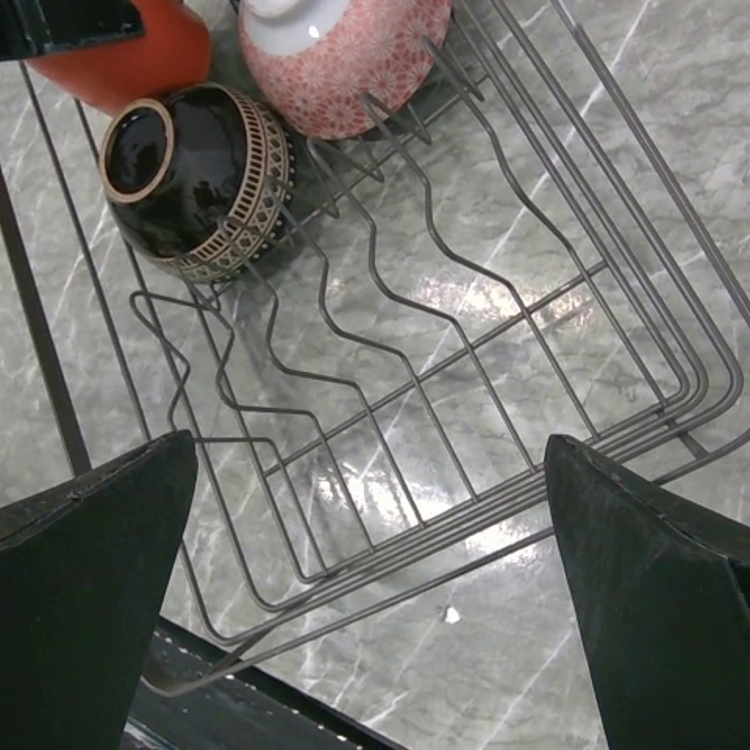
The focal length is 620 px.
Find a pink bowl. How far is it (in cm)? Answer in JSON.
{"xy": [316, 53], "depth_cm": 28.1}
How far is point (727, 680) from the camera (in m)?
0.068
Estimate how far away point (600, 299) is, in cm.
27.5
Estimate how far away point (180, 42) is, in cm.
35.5
